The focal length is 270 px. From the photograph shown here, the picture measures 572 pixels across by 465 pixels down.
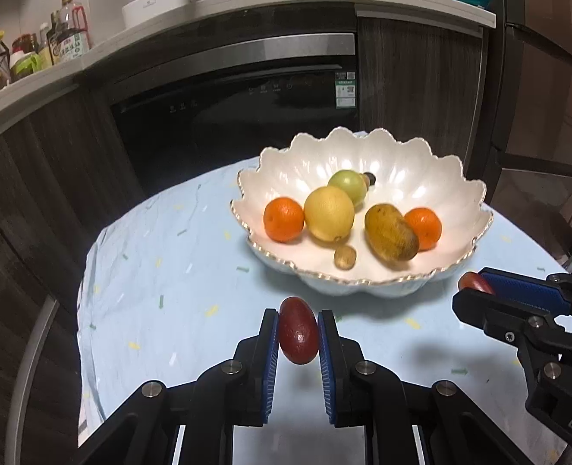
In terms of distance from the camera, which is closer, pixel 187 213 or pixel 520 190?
pixel 187 213

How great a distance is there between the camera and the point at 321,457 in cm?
13.4

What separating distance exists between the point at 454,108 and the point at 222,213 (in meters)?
0.582

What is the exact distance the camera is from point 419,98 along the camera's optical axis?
49.3cm

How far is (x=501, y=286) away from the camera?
10.0cm

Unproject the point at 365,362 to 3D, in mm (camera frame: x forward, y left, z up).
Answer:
(76, -26, -42)

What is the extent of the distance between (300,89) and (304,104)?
0.037 m

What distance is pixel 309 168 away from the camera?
0.361m

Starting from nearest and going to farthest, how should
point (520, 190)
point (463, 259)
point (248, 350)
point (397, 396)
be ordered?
1. point (397, 396)
2. point (248, 350)
3. point (463, 259)
4. point (520, 190)

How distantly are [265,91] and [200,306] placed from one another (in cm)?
45.9

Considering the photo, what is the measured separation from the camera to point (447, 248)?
0.794ft

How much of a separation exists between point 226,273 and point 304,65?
0.444 meters

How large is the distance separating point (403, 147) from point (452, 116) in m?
0.335

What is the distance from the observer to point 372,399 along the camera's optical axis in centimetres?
6.1

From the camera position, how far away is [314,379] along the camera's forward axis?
0.184 meters

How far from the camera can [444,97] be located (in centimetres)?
48.0

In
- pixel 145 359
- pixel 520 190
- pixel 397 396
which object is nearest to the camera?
pixel 397 396

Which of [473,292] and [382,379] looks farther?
[473,292]

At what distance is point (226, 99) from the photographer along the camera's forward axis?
1.697ft

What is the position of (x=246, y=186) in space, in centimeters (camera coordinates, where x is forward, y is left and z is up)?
(29.6, 4.5, 5.2)

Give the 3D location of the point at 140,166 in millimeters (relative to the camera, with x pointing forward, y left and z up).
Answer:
(619, 390, 182)

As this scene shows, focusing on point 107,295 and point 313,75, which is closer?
point 107,295

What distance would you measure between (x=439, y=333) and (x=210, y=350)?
8.09 inches
